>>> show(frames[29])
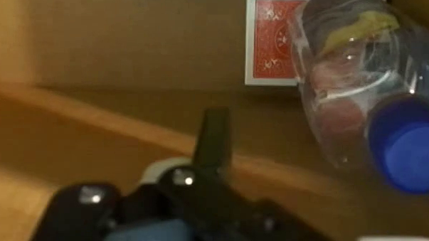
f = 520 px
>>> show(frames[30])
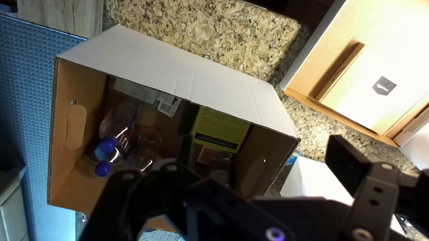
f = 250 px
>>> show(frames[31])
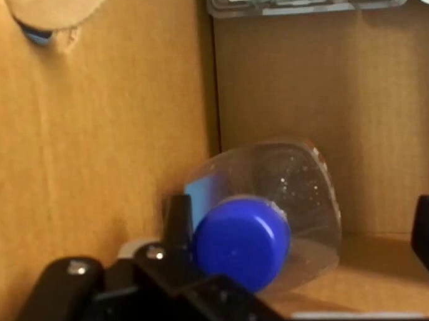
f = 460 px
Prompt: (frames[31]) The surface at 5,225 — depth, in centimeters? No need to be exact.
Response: 12 centimeters

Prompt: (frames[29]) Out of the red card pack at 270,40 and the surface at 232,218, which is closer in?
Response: the surface at 232,218

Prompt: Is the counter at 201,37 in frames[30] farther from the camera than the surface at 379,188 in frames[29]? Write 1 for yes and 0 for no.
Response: 1

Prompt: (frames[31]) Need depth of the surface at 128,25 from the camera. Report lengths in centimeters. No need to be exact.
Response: 20 centimeters

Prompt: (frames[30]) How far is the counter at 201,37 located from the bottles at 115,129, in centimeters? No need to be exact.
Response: 28 centimeters

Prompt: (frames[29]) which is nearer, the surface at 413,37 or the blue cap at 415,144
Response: the blue cap at 415,144

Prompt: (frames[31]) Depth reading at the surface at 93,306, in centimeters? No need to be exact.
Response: 10 centimeters

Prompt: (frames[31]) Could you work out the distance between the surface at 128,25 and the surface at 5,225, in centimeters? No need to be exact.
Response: 11 centimeters

